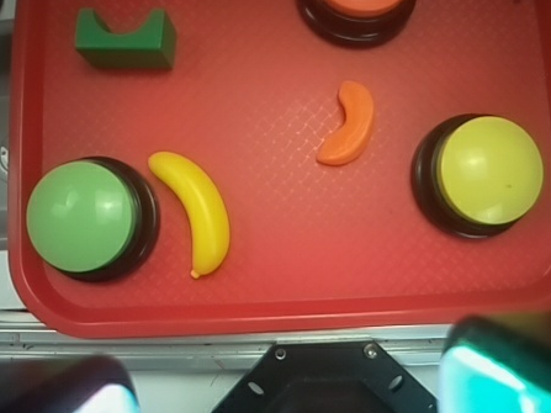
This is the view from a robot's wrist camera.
- what depth is the spot at pixel <326, 43> at
Measure in m.
- Seen from the camera, the spot at pixel <326, 43> lies at a depth of 0.308 meters.
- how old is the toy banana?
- can't tell from the photo
- What's the depth to the spot at pixel <350, 266> in m?
- The scene depth at the spot at pixel <350, 266> is 0.293 meters.
- Estimate how far the green button at <83, 216> lies from the banana at <200, 211> in the physical scene. Measure in m.
- The distance separating the banana at <200, 211> and the green button at <83, 216> is roughly 0.074 meters.
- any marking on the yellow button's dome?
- a small dark speck
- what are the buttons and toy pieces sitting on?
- a red tray
